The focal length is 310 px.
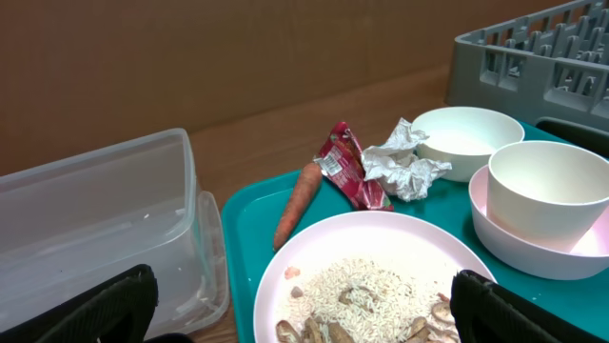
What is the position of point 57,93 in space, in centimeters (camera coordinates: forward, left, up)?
(49.9, 40.4, 12.8)

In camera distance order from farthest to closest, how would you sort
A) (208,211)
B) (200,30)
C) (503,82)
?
1. (200,30)
2. (503,82)
3. (208,211)

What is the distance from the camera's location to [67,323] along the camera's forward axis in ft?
0.20

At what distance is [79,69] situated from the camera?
19.35 inches

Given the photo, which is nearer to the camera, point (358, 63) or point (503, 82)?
point (503, 82)

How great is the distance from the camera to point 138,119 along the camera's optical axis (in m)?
0.56

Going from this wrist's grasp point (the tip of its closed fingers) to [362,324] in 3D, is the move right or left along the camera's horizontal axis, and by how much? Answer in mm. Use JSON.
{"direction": "right", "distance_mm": 43}

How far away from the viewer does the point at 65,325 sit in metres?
0.06

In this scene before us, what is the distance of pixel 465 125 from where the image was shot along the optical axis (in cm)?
39.9

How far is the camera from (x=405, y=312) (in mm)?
233

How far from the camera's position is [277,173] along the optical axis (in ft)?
1.43

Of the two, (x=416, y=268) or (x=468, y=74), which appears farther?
(x=468, y=74)

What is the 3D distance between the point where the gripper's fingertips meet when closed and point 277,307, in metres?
0.18

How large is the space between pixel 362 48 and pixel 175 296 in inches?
21.43

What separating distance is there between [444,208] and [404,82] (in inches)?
15.10

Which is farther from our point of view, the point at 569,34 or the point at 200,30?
the point at 569,34

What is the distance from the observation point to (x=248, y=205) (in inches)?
15.09

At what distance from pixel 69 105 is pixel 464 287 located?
62.8 centimetres

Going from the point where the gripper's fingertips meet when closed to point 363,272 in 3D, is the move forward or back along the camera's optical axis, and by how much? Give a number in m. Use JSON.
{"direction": "forward", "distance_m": 0.173}

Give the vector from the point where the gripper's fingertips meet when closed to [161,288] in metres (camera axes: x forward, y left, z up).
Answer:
(0.152, 0.115, -0.060)

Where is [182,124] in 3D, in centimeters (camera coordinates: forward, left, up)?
(58.3, 23.3, 9.1)

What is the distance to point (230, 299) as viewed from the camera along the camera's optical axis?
0.28 meters

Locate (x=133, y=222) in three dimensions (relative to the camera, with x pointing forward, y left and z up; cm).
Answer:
(38.4, 21.4, -6.3)

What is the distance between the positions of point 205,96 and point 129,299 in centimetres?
53.8

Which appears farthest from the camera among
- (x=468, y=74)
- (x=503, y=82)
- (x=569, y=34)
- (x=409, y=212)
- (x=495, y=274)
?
(x=569, y=34)

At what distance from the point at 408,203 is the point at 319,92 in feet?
1.19

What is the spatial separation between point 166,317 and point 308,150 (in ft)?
0.96
